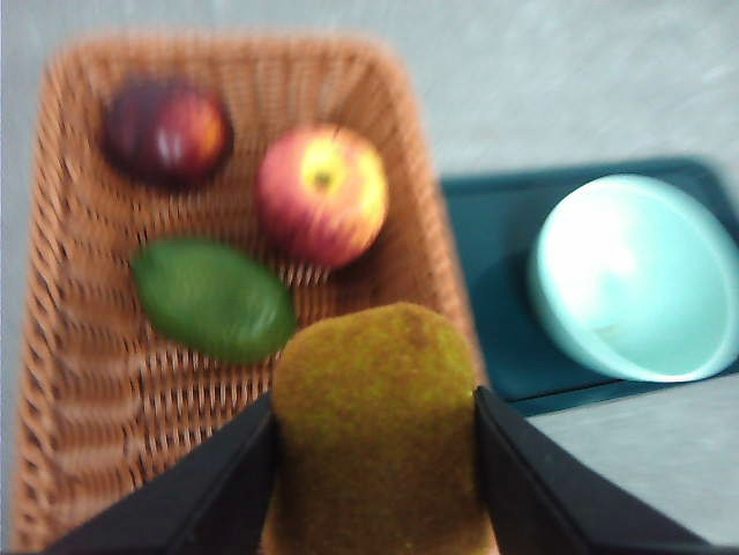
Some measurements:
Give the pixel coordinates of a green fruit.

(x=214, y=298)

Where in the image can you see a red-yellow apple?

(x=323, y=195)

